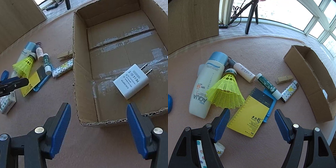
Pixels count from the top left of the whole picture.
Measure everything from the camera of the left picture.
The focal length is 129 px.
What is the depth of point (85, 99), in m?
0.188
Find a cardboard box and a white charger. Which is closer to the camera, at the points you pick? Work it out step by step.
Cardboard box: at (81, 61), depth ≈ 22.2 cm
White charger: at (132, 81), depth ≈ 18.3 cm
Comparison: 18.3 < 22.2
Answer: white charger
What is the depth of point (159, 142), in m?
0.062
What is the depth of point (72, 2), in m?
0.435
